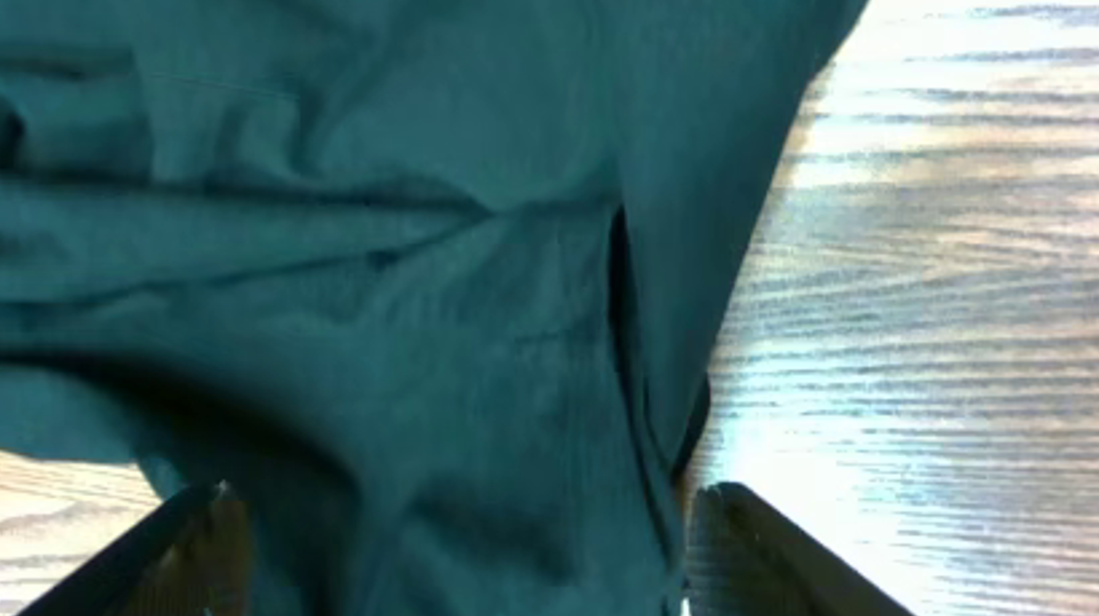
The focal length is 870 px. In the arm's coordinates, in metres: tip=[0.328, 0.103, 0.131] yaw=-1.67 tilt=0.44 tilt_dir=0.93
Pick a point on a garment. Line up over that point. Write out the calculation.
Garment: pixel (199, 148)
Where the gripper would land: (664, 256)
Gap right in the picture ≈ -0.143 m
Gap up in the picture ≈ 0.017 m
Picture right, in the arm's axes = (cos(yaw), sin(yaw)) = (cos(-1.67), sin(-1.67)) = (-0.099, -0.995)
Picture up, in the arm's axes = (-sin(yaw), cos(yaw)) = (0.995, -0.099)
Move = gap right × picture right + gap up × picture up = -0.143 × (-0.099, -0.995) + 0.017 × (0.995, -0.099) = (0.031, 0.141) m
Target = tip + move = (0.328, 0.103) + (0.031, 0.141) = (0.359, 0.244) m
Distance to move = √(0.031² + 0.141²) = 0.144 m
Lined up before moving (within 0.02 m)? 0.144 ≥ 0.02, so no
